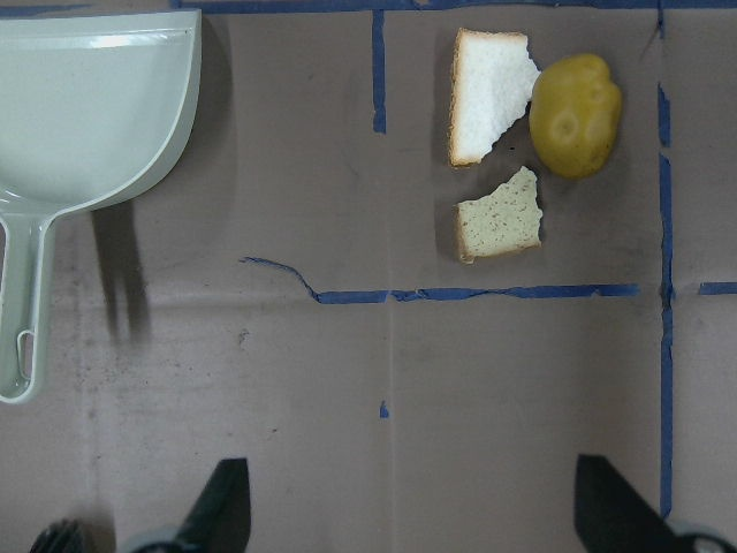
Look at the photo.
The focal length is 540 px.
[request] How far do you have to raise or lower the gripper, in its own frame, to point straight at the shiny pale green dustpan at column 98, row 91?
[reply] 6.9 inches up
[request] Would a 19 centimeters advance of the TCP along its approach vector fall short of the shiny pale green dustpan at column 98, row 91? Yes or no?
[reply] yes
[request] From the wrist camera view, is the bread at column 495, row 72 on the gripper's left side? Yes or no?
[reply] no
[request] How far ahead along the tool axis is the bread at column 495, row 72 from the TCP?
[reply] 11.2 inches
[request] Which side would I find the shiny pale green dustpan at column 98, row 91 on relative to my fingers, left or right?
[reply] left
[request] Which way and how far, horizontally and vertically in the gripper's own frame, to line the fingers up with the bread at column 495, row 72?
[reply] 3.4 inches right / 7.4 inches up
